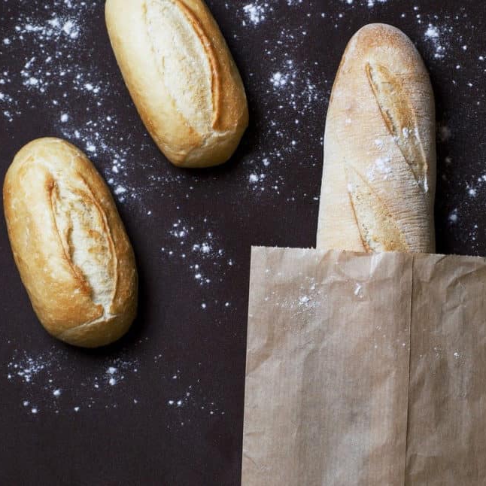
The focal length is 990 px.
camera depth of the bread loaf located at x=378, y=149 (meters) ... 0.634
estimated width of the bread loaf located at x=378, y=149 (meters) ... 0.072
